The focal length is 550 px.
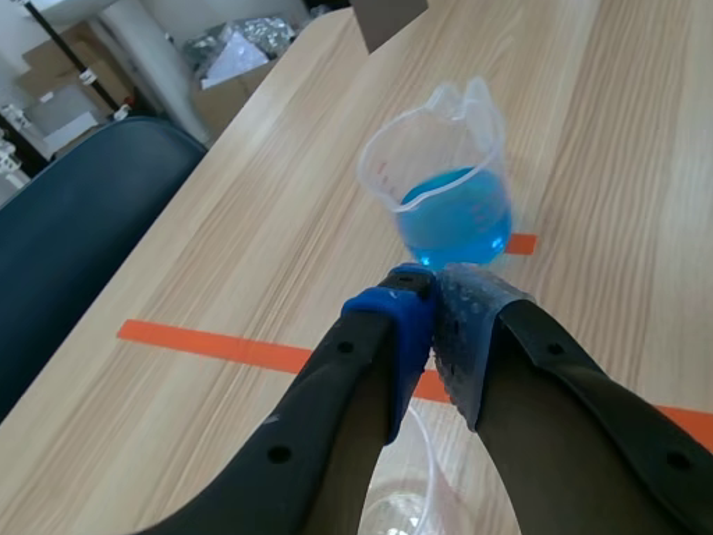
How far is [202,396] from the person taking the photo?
39.3 centimetres

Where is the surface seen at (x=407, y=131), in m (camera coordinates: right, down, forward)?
(0.034, -0.091, 0.371)

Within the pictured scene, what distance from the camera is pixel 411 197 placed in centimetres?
39.0

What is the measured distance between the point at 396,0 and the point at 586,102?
24.5cm

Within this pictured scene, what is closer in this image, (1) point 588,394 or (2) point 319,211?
(1) point 588,394

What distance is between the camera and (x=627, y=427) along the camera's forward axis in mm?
67

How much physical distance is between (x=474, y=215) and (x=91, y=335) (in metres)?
0.367

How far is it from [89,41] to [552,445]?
2634 mm

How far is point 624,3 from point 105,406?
1.897ft

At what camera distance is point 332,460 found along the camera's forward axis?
0.067m

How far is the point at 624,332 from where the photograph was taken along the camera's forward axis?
0.296 m

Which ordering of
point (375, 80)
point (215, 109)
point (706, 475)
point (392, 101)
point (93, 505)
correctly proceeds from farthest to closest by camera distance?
point (215, 109) > point (375, 80) > point (392, 101) > point (93, 505) > point (706, 475)

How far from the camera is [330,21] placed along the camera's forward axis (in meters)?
0.765

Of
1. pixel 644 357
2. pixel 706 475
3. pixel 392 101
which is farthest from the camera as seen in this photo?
pixel 392 101

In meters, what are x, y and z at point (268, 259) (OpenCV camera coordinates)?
(-0.074, -0.006, 0.468)

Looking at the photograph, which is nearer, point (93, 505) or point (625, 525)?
point (625, 525)

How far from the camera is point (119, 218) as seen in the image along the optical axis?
61.2cm

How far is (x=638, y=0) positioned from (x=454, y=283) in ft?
1.711

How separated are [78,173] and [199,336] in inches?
11.41

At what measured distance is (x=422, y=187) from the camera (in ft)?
1.292

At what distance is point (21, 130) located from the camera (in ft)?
5.726

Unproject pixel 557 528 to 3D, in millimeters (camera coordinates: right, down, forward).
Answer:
(30, 39, 79)
